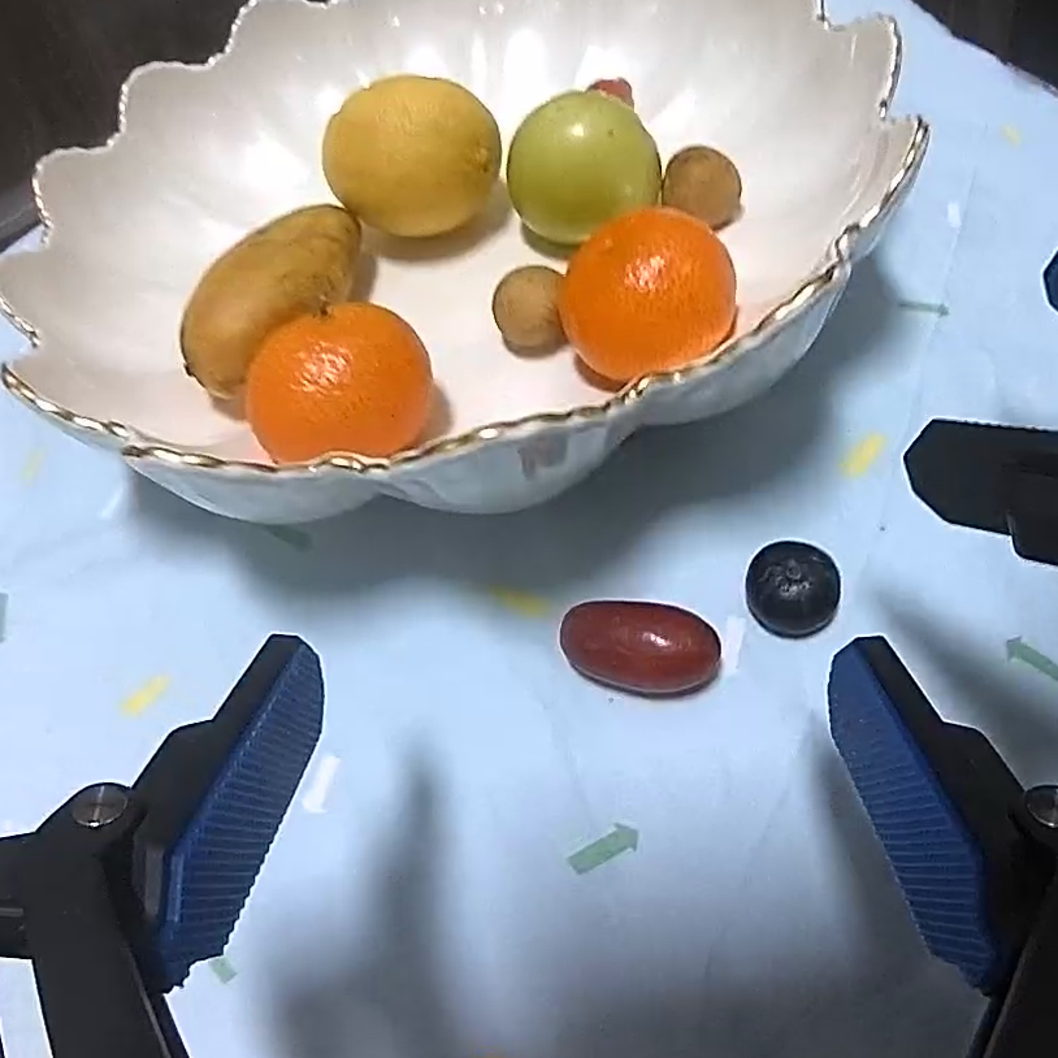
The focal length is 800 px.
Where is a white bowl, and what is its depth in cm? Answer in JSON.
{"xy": [737, 64], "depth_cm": 26.8}
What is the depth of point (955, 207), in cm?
24.8
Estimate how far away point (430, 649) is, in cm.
17.8
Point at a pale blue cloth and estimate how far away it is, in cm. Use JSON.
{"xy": [449, 1032], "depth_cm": 12.2}
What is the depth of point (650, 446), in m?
0.205
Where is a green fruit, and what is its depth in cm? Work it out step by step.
Location: (585, 159)
Edges: (512, 200), (644, 127)
Span in pixels = sqrt((644 - 512)^2 + (200 - 127)^2) = 151 px
Real span: about 4.6 cm
Distance = focal length * real span / span in pixels = 800 * 4.6 / 151 = 24.4 cm
